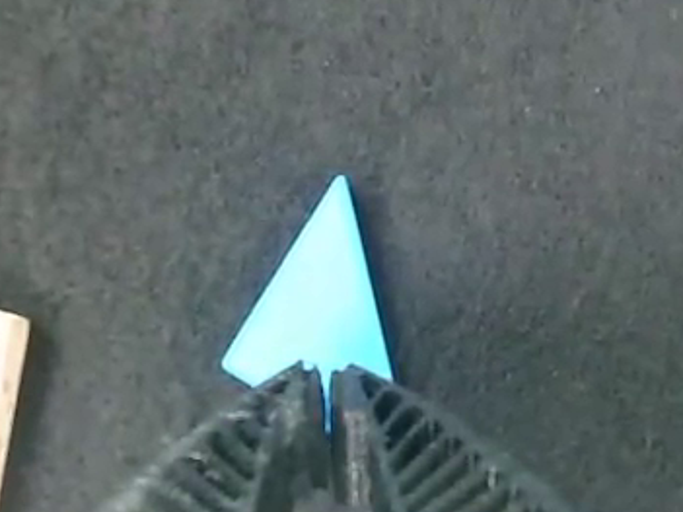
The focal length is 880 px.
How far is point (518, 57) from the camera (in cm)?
14.6
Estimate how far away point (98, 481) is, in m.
0.142
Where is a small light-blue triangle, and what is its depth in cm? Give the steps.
Pixel: (320, 294)
Edges: (277, 269), (384, 337)
Apparent size = sqrt((384 - 277)**2 + (337 - 269)**2) = 127 px
Actual size ~ 2.0 cm
Distance = focal length * actual size / apparent size = 880 * 2.0 / 127 = 13.9 cm
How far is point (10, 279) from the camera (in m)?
0.141
